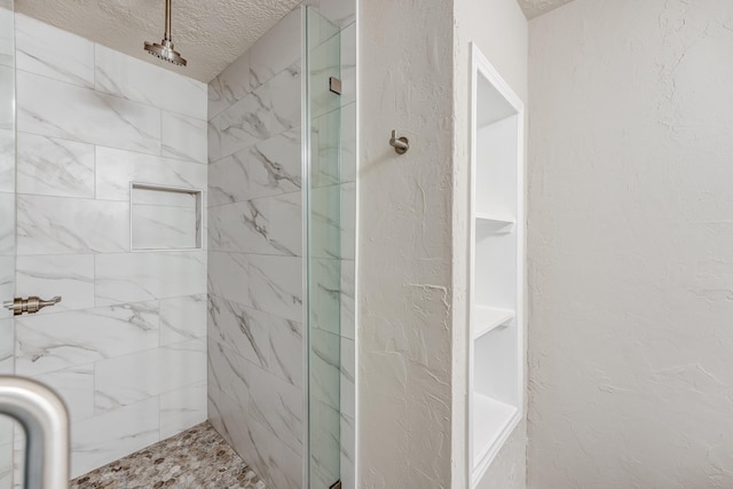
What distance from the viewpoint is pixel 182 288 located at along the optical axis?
157cm

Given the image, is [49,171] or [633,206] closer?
[633,206]

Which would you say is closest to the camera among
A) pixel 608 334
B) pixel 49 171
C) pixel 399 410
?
pixel 399 410

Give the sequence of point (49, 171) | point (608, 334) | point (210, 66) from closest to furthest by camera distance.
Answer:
point (608, 334), point (49, 171), point (210, 66)

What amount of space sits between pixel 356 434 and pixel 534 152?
3.62 ft

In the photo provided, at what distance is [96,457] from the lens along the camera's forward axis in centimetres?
132

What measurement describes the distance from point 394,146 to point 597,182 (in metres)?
0.71

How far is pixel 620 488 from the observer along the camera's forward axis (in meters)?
0.98

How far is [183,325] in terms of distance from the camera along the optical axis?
158 centimetres

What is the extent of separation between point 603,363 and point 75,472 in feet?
6.70

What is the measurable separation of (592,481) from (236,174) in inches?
69.5

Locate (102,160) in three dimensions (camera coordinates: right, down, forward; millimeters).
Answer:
(-1121, -355, 1342)

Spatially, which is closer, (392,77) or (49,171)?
(392,77)

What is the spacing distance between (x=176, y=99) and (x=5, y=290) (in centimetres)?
107

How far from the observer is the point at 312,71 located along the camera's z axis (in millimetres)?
863

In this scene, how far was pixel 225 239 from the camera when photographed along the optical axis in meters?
1.52

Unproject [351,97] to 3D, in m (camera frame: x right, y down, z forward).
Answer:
(-0.05, -0.43, 0.92)

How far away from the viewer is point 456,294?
739 millimetres

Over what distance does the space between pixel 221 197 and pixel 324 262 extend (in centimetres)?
89

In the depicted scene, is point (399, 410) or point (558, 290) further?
point (558, 290)

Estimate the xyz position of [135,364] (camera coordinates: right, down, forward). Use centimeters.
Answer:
(-104, 54, 143)

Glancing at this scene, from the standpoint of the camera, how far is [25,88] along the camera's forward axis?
1.19m

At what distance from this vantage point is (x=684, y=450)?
88cm
